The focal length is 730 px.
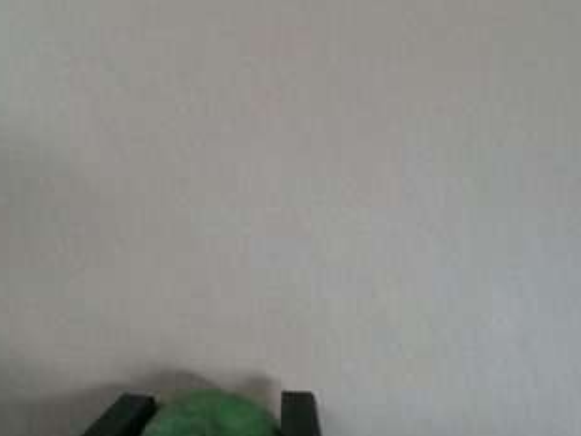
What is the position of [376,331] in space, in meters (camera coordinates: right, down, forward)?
(0.019, 0.026, 0.169)

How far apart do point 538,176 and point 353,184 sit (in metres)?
0.047

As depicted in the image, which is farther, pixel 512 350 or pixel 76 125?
pixel 512 350

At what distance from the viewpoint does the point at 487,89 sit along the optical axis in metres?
0.177

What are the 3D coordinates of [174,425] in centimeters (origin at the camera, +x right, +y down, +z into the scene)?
(-2.2, 3.9, 13.8)

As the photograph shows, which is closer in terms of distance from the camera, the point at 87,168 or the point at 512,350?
the point at 87,168

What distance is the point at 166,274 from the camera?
15.9 centimetres

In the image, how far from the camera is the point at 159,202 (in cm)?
15.9

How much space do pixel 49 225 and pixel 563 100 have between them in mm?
125

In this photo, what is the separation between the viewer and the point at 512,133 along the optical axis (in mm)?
178

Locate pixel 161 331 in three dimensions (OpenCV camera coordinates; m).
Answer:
(-0.028, 0.024, 0.158)

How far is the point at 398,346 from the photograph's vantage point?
0.170 meters

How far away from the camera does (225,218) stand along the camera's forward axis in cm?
16.2

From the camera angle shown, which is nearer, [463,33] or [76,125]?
[76,125]

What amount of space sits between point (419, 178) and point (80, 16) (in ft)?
0.280

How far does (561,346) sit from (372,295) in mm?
49

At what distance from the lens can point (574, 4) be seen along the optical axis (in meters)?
0.183

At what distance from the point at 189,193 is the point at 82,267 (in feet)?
0.092

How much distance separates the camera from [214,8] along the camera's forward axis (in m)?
0.163

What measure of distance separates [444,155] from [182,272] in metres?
0.067

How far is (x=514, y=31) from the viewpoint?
0.179m
